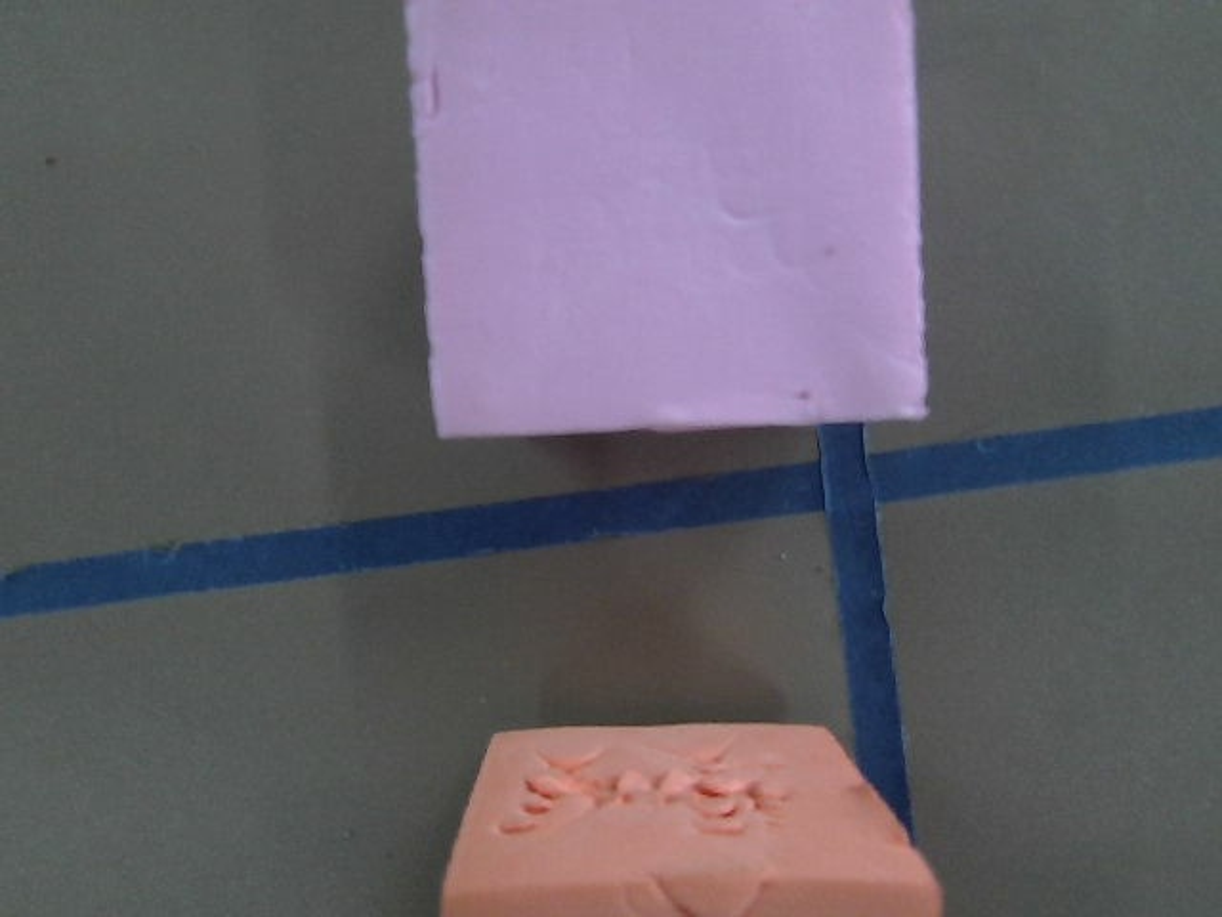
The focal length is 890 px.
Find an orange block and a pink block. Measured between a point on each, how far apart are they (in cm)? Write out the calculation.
Orange block: pixel (688, 841), depth ≈ 12.2 cm
Pink block: pixel (669, 213), depth ≈ 11.2 cm
Offset across the image ≈ 8.3 cm
Depth offset = 12.2 − 11.2 = 1.0 cm
Distance = √(offset across the image² + depth offset²) = √(8.3² + 1.0²) = 8.4 cm
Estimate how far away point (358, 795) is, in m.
0.18
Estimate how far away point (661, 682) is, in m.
0.17
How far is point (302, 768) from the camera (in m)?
0.18
